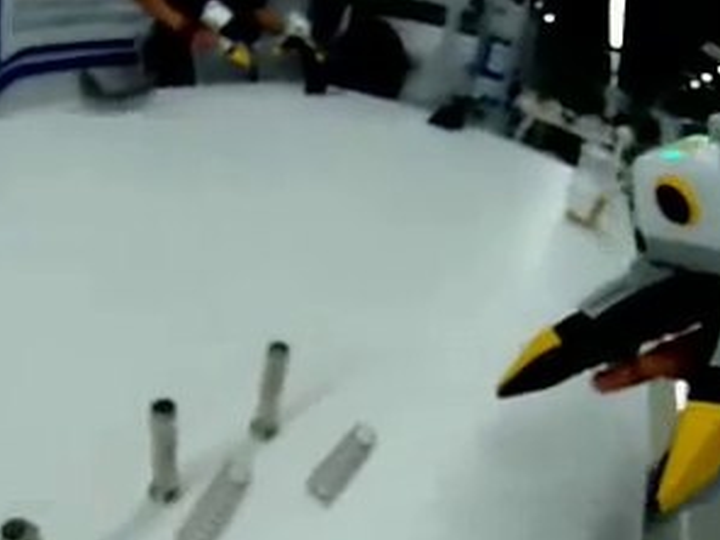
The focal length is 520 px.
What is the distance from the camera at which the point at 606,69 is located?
5.439 m

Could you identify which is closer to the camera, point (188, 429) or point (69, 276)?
point (188, 429)

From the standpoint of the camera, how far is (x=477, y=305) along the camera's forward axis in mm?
479

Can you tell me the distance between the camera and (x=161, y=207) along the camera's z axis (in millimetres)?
518

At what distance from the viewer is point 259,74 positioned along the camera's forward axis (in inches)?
63.70

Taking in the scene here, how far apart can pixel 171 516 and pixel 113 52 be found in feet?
8.429

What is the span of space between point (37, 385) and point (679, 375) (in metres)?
0.369

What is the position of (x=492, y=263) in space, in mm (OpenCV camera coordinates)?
(153, -12, 586)

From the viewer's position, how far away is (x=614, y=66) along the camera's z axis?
5.378 metres

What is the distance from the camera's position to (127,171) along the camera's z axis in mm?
607

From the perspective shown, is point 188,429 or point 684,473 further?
point 188,429

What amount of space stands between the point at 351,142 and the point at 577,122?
5.242 m

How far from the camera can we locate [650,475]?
12.87 inches

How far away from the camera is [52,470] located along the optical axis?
20.7 centimetres

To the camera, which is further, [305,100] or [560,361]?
[305,100]

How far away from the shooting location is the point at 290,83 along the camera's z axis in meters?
1.711

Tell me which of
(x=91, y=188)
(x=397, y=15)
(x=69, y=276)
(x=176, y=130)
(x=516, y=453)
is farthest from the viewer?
(x=397, y=15)

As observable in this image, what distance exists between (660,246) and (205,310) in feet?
0.995

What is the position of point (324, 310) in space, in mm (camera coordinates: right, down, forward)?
(-27, 31, 401)

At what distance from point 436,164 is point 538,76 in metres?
5.286

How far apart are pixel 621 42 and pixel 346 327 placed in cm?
650.2

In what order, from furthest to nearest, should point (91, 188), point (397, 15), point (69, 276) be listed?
1. point (397, 15)
2. point (91, 188)
3. point (69, 276)

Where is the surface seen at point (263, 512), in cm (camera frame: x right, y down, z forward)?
(-4.4, 11.4, 22.3)
